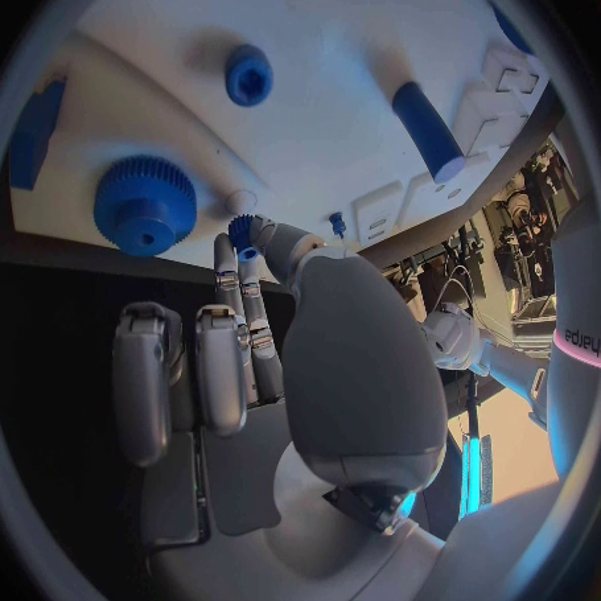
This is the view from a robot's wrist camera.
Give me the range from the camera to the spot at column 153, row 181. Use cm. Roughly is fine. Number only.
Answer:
6
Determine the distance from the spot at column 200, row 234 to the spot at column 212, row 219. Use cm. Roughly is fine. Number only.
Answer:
2
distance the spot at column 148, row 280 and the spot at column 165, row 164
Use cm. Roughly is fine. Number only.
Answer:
16
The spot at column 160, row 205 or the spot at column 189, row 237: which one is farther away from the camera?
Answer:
spot at column 189, row 237
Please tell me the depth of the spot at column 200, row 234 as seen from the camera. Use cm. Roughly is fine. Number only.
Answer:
13
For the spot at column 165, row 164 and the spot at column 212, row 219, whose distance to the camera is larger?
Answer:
spot at column 212, row 219
